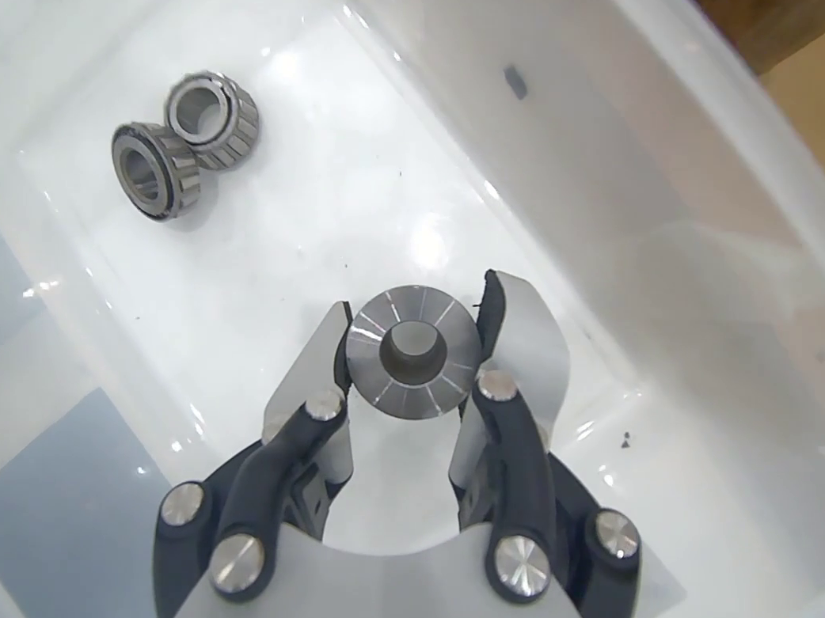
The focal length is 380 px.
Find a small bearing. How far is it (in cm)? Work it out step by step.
Pixel: (207, 109)
Opposite edges: (182, 79), (247, 156)
Apparent size = √((247 - 182)² + (156 - 79)²) = 101 px
Physical size ≈ 3.9 cm
Distance = focal length × physical size / apparent size = 380 × 3.9 / 101 = 14.7 cm
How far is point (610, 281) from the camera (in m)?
0.13
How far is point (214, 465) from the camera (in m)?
0.17
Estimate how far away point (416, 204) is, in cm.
16.1
